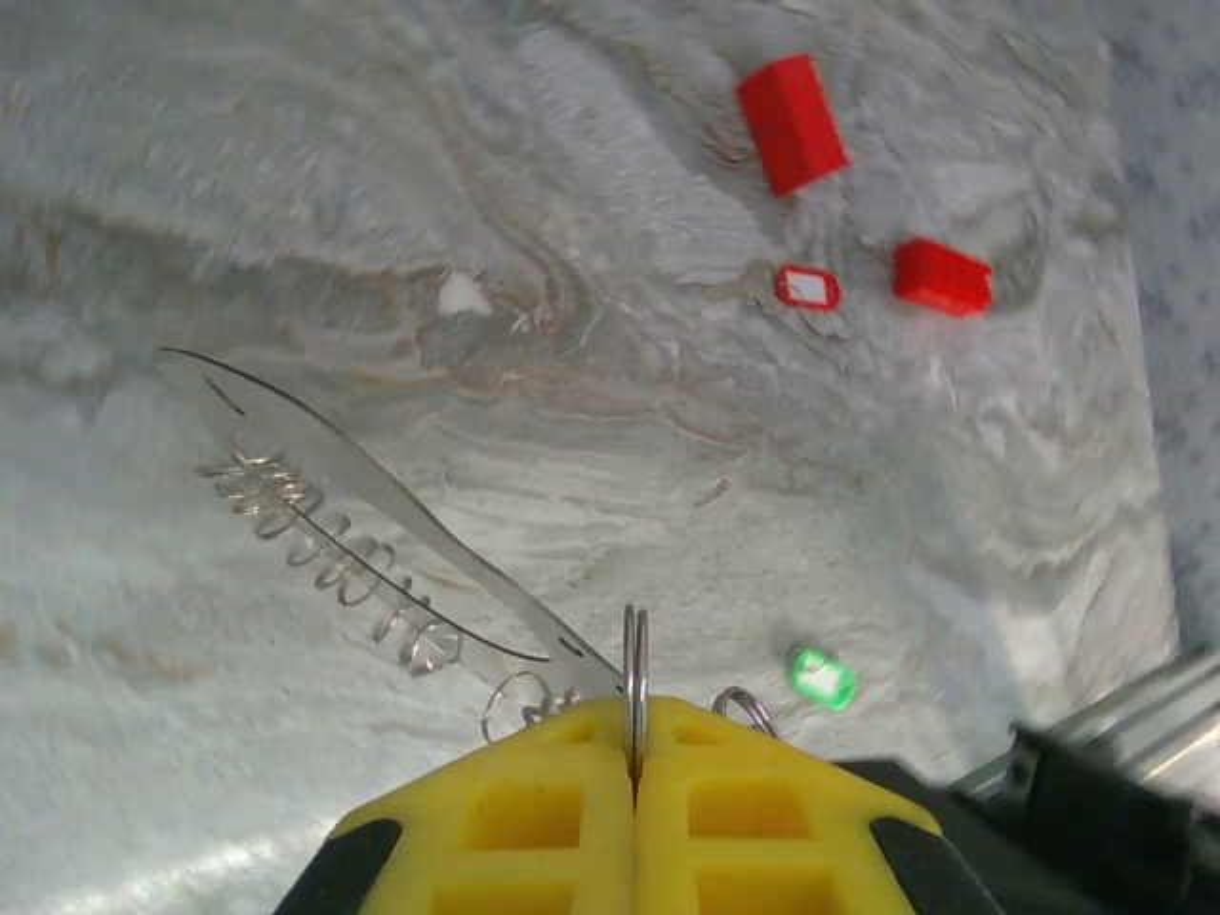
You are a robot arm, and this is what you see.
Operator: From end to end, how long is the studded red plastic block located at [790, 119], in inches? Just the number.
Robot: 2
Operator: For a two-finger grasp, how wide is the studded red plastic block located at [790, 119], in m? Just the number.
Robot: 0.04
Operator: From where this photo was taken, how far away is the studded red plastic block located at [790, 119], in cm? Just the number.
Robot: 37
